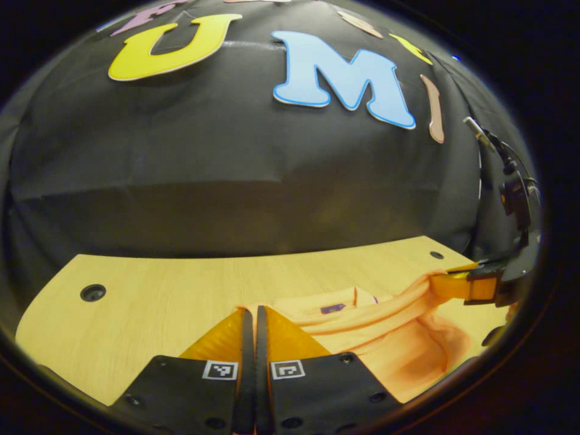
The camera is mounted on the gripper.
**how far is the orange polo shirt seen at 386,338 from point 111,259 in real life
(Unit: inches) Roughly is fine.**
21 in

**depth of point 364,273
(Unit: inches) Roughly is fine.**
15 in

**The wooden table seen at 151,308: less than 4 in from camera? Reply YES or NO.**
NO

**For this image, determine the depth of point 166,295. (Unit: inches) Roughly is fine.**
9 in

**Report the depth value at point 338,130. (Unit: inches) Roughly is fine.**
16 in

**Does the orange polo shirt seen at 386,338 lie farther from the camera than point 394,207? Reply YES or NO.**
NO

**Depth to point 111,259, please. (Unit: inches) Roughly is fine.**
11 in

